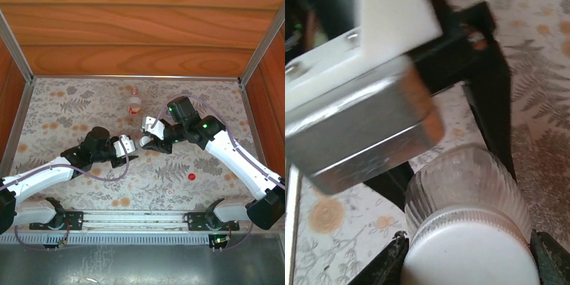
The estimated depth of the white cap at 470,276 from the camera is 81 millimeters.
